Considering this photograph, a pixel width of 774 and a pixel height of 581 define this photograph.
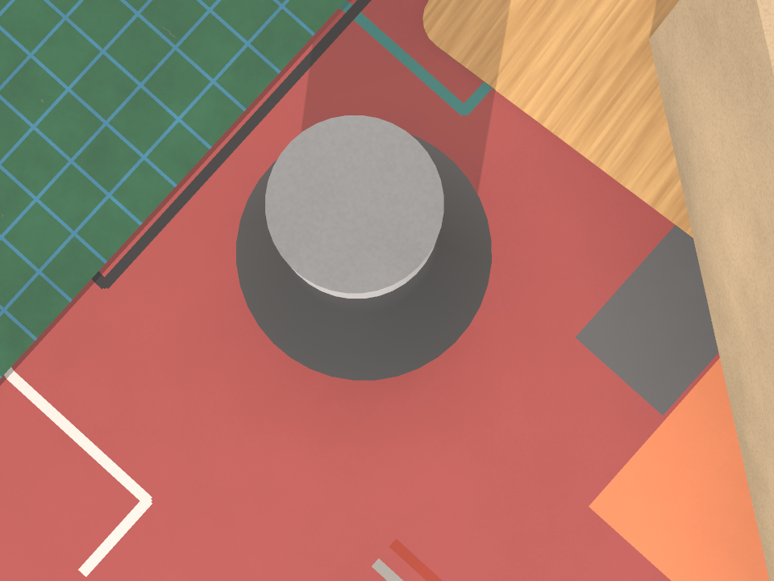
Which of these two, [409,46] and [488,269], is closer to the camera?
[488,269]

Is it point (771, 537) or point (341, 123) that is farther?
point (771, 537)

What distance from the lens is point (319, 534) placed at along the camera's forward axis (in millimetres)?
458

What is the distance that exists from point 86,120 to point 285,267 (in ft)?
3.595

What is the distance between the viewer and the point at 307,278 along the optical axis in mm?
231

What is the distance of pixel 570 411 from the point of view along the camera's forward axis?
0.460m

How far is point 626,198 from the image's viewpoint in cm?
46.4

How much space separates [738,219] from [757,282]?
0.020 metres

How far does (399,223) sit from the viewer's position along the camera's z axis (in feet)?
0.760

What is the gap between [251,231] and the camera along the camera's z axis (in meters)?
0.312

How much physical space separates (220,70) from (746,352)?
98.4 cm

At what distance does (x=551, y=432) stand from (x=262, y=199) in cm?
18.3

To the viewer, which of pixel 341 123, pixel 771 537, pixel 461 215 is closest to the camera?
pixel 341 123

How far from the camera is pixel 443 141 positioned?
465 millimetres

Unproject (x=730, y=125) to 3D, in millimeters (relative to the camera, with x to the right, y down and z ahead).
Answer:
(97, -47, 392)

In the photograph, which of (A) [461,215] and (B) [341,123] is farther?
(A) [461,215]

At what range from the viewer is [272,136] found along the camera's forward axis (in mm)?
465

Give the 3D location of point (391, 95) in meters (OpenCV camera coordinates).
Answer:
(0.001, -0.065, 0.466)

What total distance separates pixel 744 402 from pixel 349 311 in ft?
0.662

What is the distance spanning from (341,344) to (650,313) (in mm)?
187

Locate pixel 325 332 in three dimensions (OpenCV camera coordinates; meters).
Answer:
(-0.013, 0.009, 0.298)

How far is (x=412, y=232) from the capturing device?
232mm

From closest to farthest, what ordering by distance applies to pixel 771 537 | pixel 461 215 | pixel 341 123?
1. pixel 341 123
2. pixel 461 215
3. pixel 771 537
